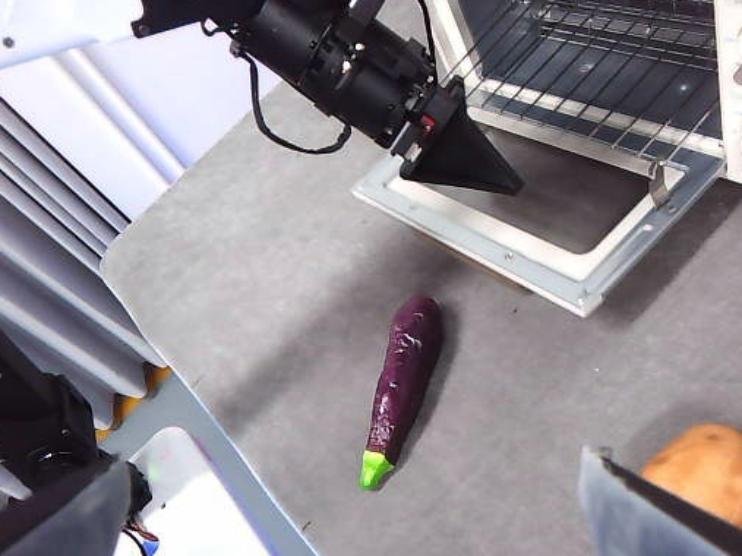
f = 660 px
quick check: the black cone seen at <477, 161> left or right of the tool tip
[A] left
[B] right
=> B
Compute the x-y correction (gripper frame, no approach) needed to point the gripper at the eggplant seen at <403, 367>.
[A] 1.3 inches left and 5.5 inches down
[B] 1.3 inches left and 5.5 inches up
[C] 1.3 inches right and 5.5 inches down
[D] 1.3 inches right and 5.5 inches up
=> C
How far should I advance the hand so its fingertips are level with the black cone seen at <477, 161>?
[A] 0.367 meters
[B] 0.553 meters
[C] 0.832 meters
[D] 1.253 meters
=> A
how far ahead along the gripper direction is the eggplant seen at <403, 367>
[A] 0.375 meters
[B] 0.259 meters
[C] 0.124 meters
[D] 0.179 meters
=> A
